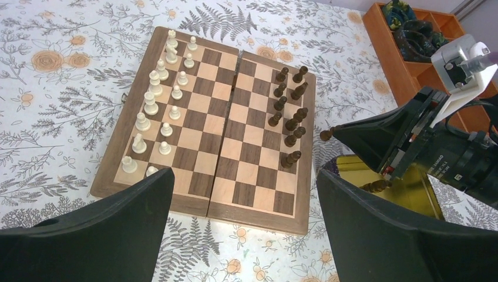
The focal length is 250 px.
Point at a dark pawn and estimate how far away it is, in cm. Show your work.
Location: (303, 70)
Opposite edges: (294, 82), (306, 67)
Size in the image = sqrt((306 - 294)**2 + (82 - 67)**2) = 19 px
Actual size ~ 3.3 cm
Depth = focal length * actual size / size in the image = 250 * 3.3 / 19 = 43.4 cm
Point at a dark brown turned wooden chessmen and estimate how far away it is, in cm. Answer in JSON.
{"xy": [289, 160], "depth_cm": 36.5}
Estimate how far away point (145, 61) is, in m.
0.388
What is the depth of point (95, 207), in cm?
8.8
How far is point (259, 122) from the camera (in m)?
0.399
